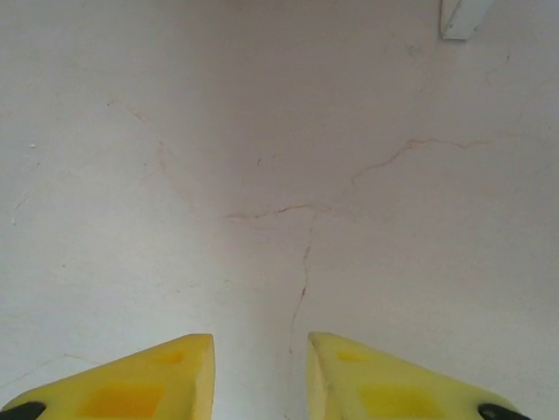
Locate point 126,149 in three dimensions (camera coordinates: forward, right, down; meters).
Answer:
(0.199, -0.069, -0.027)

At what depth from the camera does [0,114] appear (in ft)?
0.681

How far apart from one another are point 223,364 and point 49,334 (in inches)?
2.99

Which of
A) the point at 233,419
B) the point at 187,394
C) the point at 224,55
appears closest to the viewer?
the point at 187,394

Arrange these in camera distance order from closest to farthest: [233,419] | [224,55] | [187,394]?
[187,394] < [233,419] < [224,55]

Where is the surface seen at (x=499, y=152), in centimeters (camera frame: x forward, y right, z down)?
(18.6, 8.9, -2.4)

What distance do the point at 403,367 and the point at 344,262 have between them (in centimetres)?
10.7

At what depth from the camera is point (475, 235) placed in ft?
0.596

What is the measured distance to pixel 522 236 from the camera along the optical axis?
0.591ft

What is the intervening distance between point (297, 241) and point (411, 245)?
0.045m

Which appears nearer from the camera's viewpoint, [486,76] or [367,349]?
[367,349]

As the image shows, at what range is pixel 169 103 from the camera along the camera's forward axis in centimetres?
20.1

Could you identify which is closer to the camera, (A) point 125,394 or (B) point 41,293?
(A) point 125,394

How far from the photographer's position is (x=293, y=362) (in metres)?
0.179

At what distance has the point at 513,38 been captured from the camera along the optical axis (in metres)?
0.194

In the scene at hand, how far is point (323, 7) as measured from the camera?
204mm

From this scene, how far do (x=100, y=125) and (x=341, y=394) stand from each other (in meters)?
0.176

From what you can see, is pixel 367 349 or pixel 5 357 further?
pixel 5 357

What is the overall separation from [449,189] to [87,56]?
0.574 ft

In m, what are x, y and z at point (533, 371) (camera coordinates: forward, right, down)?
(0.172, 0.093, 0.059)

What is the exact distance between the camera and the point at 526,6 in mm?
196

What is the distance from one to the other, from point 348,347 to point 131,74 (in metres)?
0.171

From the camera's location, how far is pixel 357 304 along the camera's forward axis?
0.592ft
